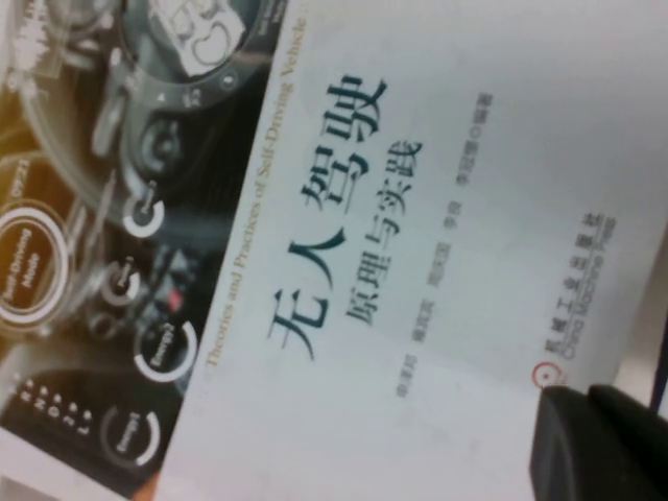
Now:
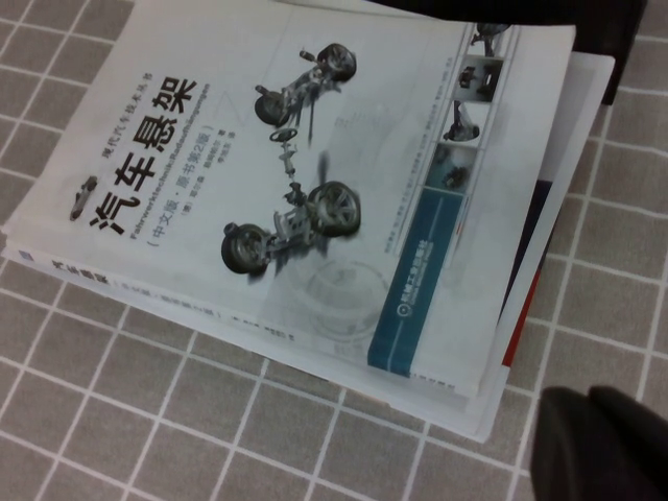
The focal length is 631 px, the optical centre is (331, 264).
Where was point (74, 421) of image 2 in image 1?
out of view
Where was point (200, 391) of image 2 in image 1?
out of view
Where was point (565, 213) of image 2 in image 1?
out of view
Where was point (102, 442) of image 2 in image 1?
out of view
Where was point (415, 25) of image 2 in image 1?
out of view
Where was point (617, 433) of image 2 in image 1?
on the gripper
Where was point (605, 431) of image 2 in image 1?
on the gripper
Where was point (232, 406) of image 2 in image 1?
out of view
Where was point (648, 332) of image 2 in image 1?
out of view
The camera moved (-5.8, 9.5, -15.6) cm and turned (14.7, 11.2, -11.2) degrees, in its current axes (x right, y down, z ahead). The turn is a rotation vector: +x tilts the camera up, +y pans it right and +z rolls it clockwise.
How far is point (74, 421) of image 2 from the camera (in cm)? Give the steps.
In image 1: out of view, so can't triangulate
Depth ≈ 37.1 cm
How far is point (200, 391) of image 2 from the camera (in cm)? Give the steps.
In image 1: out of view, so can't triangulate
Depth ≈ 36.4 cm
